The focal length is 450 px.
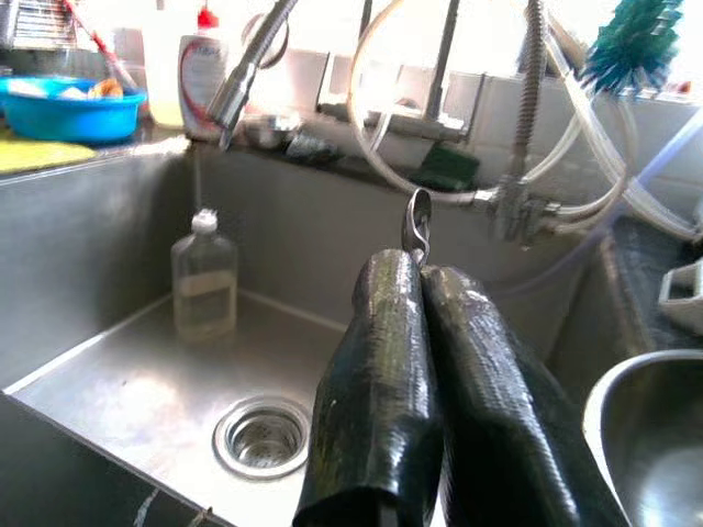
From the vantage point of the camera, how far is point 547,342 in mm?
502

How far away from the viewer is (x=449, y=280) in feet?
0.27

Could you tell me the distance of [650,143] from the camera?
0.43 meters

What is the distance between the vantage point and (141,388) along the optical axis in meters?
0.51

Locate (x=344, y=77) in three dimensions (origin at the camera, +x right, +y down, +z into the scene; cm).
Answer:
(-0.9, -21.8, 53.7)

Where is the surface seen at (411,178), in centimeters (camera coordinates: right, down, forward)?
(7.0, -9.1, 51.7)

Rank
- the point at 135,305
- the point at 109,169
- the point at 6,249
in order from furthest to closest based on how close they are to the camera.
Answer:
the point at 135,305, the point at 109,169, the point at 6,249

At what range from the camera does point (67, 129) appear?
0.50 m

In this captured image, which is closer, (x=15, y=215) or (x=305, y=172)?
(x=15, y=215)

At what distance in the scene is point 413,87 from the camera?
1.692 feet

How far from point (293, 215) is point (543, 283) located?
0.32 m

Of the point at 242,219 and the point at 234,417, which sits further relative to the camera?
the point at 242,219

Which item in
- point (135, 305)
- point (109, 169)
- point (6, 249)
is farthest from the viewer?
point (135, 305)

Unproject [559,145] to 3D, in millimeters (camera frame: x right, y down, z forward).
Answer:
(222, -118, 468)

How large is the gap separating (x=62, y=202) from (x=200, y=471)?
1.040 feet

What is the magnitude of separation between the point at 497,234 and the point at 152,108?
528 mm

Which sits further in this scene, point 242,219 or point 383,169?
point 242,219

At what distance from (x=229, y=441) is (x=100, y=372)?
0.600 feet

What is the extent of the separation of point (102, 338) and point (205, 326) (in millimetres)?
128

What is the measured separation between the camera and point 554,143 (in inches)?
18.69

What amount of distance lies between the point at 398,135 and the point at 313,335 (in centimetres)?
29.7

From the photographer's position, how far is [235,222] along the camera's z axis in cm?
64.5

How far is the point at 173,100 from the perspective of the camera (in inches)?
25.09
